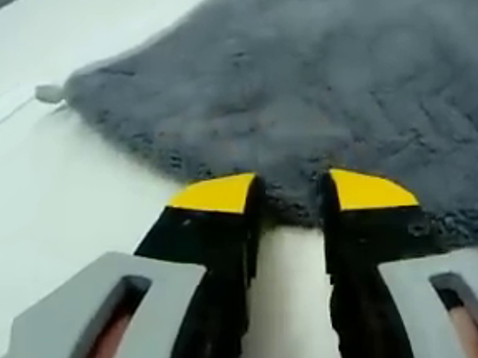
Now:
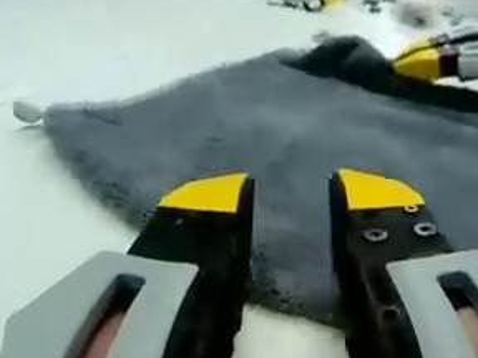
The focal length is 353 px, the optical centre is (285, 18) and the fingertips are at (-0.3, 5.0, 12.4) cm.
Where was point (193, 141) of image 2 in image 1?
[216, 65]
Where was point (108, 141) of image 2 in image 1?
[131, 95]
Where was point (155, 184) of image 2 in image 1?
[179, 124]
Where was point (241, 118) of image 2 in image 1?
[265, 26]
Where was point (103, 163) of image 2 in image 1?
[127, 117]
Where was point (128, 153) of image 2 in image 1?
[150, 100]
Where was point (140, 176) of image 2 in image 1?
[163, 120]
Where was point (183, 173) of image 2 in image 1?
[208, 99]
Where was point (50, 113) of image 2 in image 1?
[70, 83]
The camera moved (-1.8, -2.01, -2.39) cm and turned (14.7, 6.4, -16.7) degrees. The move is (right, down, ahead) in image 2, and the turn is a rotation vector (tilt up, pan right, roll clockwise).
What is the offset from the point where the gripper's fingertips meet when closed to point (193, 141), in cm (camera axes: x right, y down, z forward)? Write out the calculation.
Match in image 1: (216, 65)
Lens distortion: too large to triangulate
Estimated depth ≈ 21.6 cm
Right of the camera ≈ -6.0 cm
Down from the camera ≈ 8.1 cm
From the fingertips = (right, down, depth) - fingertips = (-6.0, 8.1, 21.6) - (-0.3, 5.0, 12.4) = (-5.7, 3.1, 9.2) cm
Is that point where the fingertips would close? no
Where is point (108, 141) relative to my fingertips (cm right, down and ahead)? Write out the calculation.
Match in image 1: (131, 95)
Lens distortion: too large to triangulate
Estimated depth ≈ 19.0 cm
Right of the camera ≈ -11.0 cm
Down from the camera ≈ 7.7 cm
From the fingertips = (right, down, depth) - fingertips = (-11.0, 7.7, 19.0) - (-0.3, 5.0, 12.4) = (-10.7, 2.7, 6.6) cm
Is that point where the fingertips would close? no
